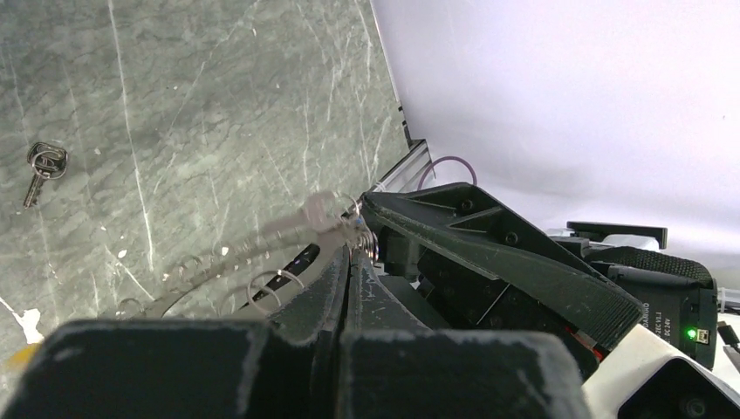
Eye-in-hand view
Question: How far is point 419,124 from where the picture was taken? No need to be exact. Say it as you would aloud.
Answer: thirty inches

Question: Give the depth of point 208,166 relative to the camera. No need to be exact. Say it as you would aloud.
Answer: sixteen inches

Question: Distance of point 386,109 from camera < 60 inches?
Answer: yes

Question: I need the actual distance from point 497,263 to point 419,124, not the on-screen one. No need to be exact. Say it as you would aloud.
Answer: twenty-five inches

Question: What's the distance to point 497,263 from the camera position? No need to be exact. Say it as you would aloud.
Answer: six inches

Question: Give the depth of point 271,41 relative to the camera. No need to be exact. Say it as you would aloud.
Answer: nineteen inches

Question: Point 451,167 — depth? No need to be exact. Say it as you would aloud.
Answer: thirty-one inches

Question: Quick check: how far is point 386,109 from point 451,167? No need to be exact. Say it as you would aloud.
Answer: eight inches

